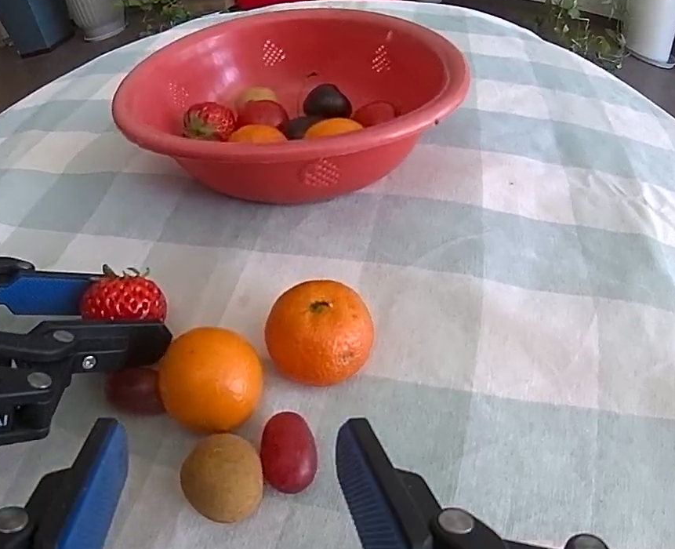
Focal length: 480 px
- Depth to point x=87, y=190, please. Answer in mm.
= 272
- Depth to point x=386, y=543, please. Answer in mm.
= 81
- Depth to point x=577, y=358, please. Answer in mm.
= 180
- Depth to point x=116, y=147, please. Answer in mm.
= 304
